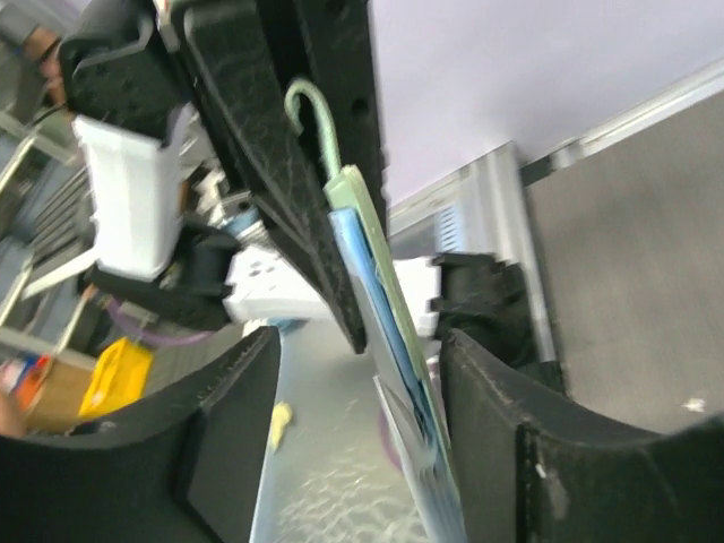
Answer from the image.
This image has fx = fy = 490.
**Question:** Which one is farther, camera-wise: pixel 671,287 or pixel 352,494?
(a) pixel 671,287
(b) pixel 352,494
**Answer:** (b)

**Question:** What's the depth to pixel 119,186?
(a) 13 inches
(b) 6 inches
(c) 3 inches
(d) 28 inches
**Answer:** (a)

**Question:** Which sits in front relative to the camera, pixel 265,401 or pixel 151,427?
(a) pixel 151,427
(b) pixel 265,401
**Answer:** (a)

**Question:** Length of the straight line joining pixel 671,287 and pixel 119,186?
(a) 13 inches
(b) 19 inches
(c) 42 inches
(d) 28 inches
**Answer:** (b)

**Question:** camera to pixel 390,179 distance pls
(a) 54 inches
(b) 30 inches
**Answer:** (b)

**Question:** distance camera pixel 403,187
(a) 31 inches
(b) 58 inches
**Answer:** (a)

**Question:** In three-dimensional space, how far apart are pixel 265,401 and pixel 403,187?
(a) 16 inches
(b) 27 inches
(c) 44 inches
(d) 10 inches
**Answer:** (b)

